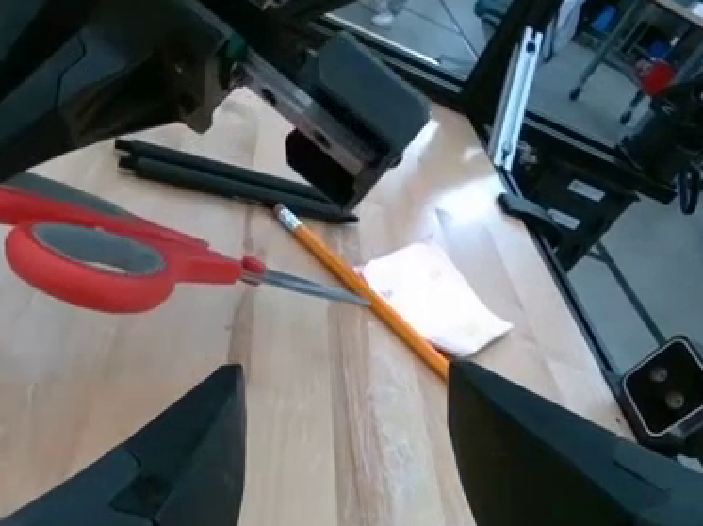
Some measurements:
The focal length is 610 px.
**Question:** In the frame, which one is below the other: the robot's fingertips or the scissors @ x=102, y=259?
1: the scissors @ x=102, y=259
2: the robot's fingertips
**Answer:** 2

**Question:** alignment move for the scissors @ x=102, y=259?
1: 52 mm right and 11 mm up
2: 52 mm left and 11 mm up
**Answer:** 2

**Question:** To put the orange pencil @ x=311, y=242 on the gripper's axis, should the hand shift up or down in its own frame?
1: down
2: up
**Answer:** 1

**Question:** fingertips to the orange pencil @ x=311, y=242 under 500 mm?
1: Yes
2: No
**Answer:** 1

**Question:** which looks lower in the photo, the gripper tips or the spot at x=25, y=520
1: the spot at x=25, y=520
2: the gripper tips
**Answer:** 1

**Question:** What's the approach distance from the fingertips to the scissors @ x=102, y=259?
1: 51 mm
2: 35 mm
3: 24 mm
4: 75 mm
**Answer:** 2

